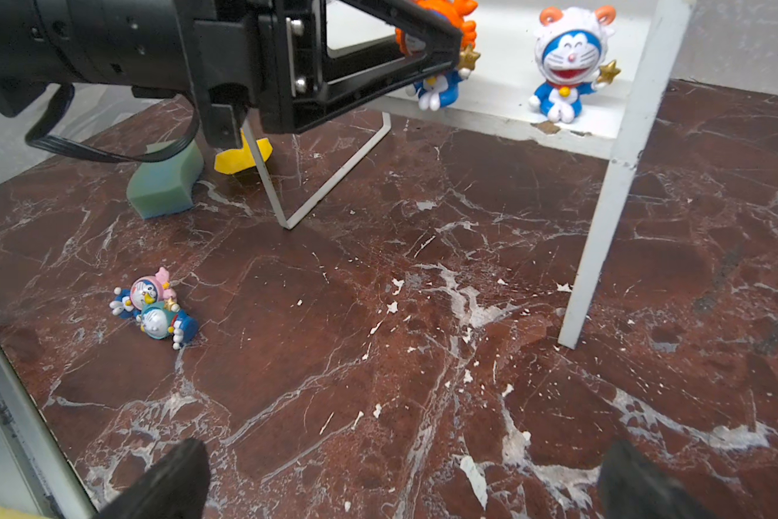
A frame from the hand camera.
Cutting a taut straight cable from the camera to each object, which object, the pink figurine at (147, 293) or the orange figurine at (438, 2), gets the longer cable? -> the pink figurine
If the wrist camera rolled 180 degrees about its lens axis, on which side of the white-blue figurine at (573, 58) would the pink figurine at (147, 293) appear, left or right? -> right
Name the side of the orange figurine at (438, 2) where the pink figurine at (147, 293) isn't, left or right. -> right
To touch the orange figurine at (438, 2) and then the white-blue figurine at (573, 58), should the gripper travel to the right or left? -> right
